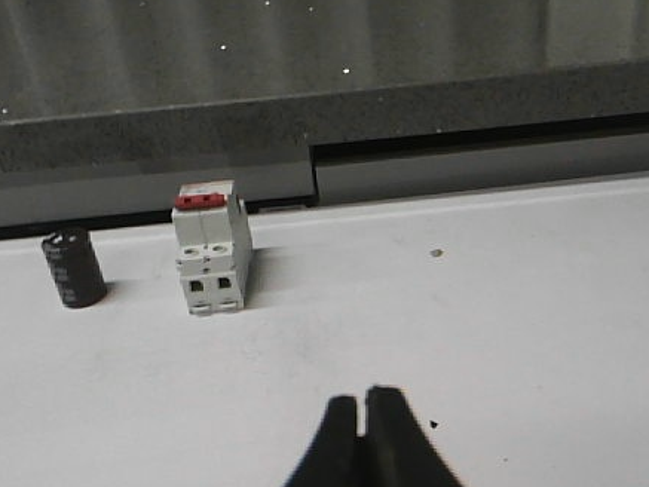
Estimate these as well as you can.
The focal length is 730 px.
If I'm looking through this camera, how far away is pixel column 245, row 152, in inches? 23
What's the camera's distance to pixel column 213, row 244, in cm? 46
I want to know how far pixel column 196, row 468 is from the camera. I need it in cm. 36
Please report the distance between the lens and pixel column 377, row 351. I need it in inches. 17
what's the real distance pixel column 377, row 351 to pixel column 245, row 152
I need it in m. 0.22
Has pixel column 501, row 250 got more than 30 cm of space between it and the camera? Yep
